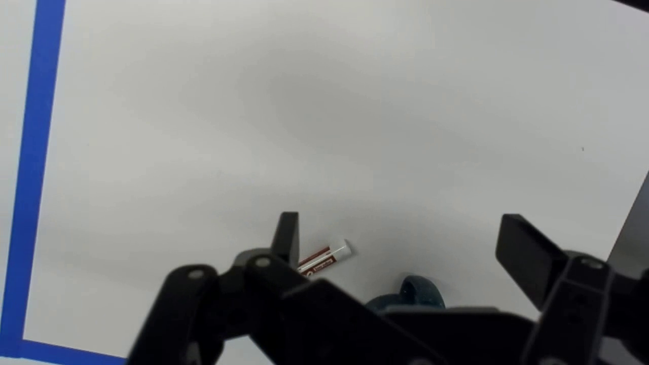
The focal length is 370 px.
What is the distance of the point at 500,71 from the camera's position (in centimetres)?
36.8

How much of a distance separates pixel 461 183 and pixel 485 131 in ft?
0.194

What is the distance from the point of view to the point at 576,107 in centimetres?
38.1

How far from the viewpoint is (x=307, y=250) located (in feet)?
1.313

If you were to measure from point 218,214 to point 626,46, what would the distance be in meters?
0.442

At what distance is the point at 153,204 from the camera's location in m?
0.378

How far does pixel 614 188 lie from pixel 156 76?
0.487 m

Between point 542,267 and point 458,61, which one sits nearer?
point 542,267

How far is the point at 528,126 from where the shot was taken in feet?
1.257

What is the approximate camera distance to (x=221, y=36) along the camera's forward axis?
346mm

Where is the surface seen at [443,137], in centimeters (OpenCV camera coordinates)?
(11.9, -4.8, 38.1)

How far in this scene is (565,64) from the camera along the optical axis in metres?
0.370

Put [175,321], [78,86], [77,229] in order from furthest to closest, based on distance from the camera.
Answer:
[77,229]
[78,86]
[175,321]

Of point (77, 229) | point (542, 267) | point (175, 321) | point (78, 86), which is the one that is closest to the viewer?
point (175, 321)

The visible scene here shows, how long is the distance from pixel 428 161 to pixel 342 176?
0.091m

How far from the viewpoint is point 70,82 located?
13.65 inches

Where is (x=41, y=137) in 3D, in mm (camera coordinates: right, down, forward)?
(-273, -44, 356)

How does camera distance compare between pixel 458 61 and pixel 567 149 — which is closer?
pixel 458 61

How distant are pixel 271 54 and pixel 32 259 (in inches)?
12.64

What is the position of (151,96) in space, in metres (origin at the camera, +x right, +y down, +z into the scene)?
(-0.167, -0.083, 0.354)

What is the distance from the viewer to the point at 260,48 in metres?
0.351

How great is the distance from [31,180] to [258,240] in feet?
0.748

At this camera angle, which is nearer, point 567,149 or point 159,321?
point 159,321
